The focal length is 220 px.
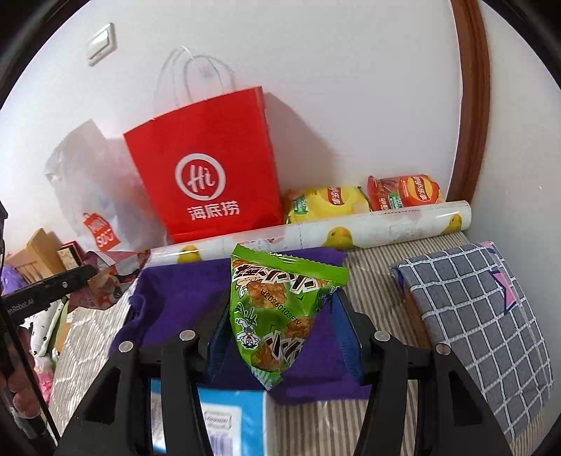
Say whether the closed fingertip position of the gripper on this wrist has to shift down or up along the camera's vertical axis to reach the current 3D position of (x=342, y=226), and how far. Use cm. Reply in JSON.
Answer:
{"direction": "up", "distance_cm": 5.5}

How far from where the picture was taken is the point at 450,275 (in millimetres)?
247

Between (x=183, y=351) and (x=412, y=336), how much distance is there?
0.276 metres

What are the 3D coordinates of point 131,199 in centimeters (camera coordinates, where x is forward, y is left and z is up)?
(33.4, 29.3, 7.4)

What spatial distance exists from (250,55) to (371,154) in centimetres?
31.4

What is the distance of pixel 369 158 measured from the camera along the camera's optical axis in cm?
41.6

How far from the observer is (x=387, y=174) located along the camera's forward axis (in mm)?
440

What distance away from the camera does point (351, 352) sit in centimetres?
7.3

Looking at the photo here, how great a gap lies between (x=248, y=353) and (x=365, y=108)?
0.438 metres

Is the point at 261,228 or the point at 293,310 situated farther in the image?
the point at 261,228

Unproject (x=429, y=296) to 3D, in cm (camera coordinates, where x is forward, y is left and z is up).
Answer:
(22.4, -18.5, -7.4)

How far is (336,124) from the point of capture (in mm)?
371

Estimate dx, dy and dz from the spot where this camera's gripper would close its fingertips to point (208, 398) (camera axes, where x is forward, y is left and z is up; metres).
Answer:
(0.025, 0.074, -0.115)

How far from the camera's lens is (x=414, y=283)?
24.4cm

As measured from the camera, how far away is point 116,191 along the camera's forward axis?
0.991 feet

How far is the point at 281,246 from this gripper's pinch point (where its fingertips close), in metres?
0.203

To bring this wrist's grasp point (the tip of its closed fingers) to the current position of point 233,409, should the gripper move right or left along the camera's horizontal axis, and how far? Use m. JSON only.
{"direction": "left", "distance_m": 0.047}

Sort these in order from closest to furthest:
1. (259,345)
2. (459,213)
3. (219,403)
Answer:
1. (259,345)
2. (219,403)
3. (459,213)

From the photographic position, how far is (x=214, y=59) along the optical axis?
27.1 centimetres

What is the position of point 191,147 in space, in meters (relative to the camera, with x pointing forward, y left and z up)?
(0.277, 0.136, 0.133)

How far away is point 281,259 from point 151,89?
43.2 cm

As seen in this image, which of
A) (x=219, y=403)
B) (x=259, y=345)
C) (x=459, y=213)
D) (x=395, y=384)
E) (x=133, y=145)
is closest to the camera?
(x=395, y=384)

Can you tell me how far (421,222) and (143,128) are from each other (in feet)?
1.576

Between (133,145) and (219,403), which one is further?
(133,145)

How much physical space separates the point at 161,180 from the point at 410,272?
1.337ft

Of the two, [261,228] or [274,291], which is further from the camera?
[261,228]

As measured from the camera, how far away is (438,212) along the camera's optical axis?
1.047 feet
